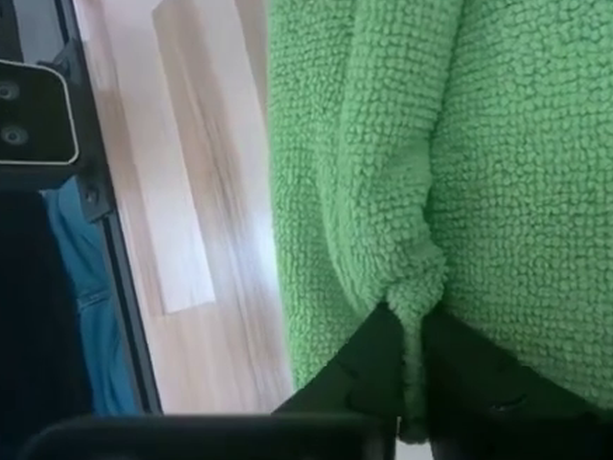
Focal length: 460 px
Which one is closer to the lens, the surface at 139,157 or the surface at 610,191, in this image? -> The surface at 610,191.
Camera-wise, the surface at 170,24 or the surface at 547,305, which is closer? -> The surface at 547,305.
How far is it from the surface at 547,305 over to the surface at 159,326? -> ~154 mm.
whether the surface at 612,240 is farther from the viewer than the surface at 159,326
Reply YES or NO. -> NO.
Compute the depth of the surface at 354,21 in camera coordinates. -> ~114 mm.
